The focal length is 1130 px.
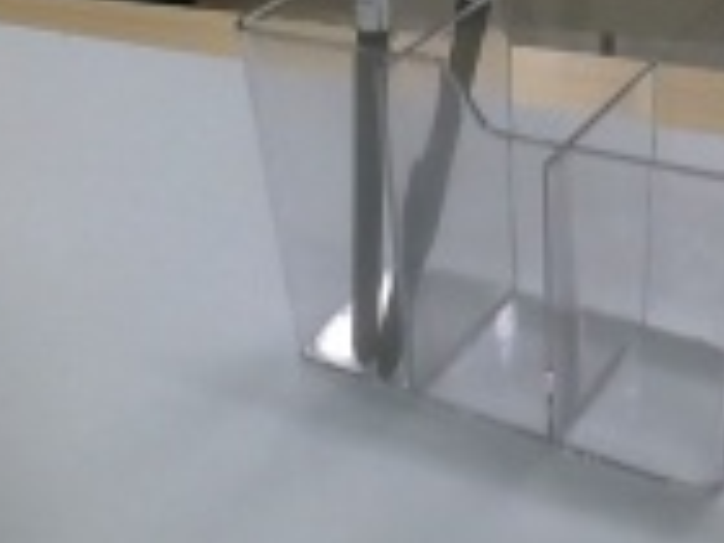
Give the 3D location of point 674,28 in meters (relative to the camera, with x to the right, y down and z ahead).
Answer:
(0.073, -0.057, 0.268)

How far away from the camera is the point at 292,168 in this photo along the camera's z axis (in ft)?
0.921

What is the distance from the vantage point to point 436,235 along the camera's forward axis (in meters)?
0.264

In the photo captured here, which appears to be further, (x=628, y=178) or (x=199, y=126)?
(x=199, y=126)

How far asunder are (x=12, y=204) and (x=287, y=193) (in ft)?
0.595

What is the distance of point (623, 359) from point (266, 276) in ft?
0.467

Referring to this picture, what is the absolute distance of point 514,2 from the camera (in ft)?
0.948

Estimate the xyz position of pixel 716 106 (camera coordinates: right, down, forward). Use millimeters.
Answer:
(84, -39, 272)

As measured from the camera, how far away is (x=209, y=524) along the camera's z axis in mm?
271

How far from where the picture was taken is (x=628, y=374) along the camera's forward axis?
25.4cm

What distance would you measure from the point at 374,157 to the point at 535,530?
3.70 inches

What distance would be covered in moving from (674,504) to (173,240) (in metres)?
0.201

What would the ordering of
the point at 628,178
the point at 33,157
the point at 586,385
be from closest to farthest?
the point at 628,178
the point at 586,385
the point at 33,157

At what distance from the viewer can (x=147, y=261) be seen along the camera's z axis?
0.380 metres

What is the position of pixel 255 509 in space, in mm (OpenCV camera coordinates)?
(-26, 59, 274)

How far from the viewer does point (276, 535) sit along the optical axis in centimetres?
26.6

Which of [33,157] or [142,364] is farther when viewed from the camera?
[33,157]

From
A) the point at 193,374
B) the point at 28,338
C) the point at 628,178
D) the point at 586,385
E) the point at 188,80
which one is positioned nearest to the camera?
the point at 628,178

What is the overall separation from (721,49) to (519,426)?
10.2 centimetres

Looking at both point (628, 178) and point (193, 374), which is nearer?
point (628, 178)

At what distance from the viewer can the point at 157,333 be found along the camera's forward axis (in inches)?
13.52

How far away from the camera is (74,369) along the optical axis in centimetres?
33.3

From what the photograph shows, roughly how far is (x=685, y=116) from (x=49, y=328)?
200mm
